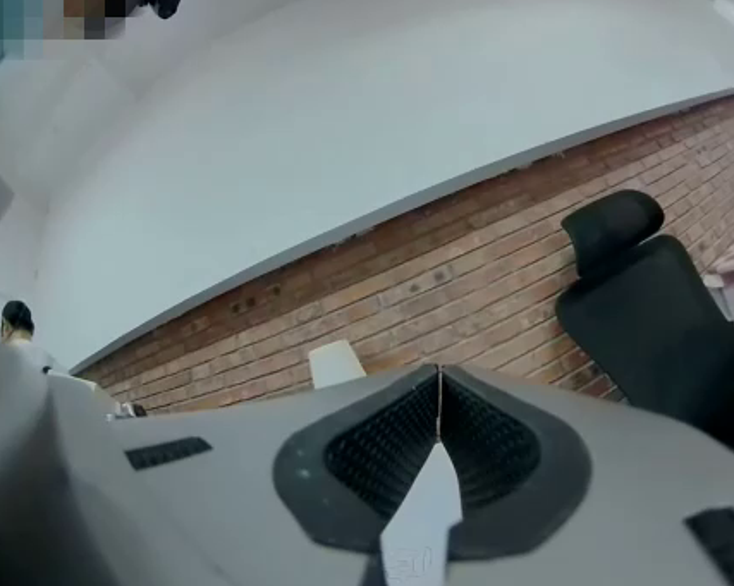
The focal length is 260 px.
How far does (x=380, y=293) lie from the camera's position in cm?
83.5

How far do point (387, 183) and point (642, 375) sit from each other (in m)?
0.87

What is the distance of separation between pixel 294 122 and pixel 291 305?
658 millimetres

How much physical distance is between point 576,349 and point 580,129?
2.370 ft

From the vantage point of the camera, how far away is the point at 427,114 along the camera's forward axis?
0.70 metres

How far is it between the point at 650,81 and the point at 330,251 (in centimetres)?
152.0

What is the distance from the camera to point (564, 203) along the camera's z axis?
0.67 metres

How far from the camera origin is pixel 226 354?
999mm

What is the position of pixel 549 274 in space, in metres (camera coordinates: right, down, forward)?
(0.556, -0.041, 0.673)

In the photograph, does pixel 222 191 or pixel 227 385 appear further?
pixel 227 385

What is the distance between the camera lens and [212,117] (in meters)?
0.96

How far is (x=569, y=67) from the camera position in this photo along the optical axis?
21.63 inches

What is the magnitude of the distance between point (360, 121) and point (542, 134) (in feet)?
2.01

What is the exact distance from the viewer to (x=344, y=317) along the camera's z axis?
33.97 inches

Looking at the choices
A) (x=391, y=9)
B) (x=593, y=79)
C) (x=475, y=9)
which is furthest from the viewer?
(x=391, y=9)

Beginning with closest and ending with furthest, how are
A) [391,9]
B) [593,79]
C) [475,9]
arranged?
[593,79], [475,9], [391,9]

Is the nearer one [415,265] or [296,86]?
[415,265]

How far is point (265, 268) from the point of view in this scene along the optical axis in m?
0.87

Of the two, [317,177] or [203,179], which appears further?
[203,179]

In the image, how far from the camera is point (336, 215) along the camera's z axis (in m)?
0.75

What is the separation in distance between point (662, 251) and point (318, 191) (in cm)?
108.9

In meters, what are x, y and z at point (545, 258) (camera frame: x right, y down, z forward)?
(0.552, -0.092, 0.679)

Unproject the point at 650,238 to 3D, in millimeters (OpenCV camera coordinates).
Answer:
(843, -128, 477)
